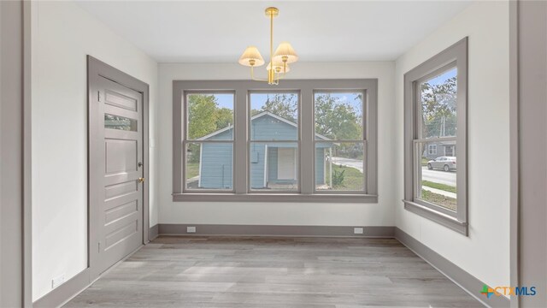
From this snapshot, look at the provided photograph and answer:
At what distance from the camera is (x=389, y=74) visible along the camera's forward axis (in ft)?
14.3

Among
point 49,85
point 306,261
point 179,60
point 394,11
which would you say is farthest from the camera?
point 179,60

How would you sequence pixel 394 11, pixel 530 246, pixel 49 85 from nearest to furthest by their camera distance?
pixel 530 246
pixel 49 85
pixel 394 11

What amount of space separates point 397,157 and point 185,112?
3220 mm

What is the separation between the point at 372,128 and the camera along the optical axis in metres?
4.37

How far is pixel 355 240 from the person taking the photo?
4.23 m

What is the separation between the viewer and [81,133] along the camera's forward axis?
2807 mm

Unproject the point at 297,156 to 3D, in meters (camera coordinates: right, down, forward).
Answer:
(0.36, 0.05, 4.54)

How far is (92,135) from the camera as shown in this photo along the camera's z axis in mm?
2934

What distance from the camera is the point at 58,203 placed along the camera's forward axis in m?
2.53

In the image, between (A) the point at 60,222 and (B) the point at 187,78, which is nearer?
(A) the point at 60,222

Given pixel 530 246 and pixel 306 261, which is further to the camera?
pixel 306 261

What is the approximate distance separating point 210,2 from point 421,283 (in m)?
3.33

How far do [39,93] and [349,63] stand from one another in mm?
3670

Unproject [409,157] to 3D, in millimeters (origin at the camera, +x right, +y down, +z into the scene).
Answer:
(1778, 50, 3891)

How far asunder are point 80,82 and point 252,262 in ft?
8.39

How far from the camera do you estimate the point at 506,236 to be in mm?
2322

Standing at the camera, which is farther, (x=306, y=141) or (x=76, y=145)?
(x=306, y=141)

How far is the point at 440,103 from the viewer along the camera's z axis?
11.0ft

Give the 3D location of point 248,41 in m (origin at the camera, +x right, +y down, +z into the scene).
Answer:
(-0.30, -1.34, 3.56)

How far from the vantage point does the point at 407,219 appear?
399cm

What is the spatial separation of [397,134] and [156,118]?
3508mm

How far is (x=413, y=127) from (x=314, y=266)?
7.07ft
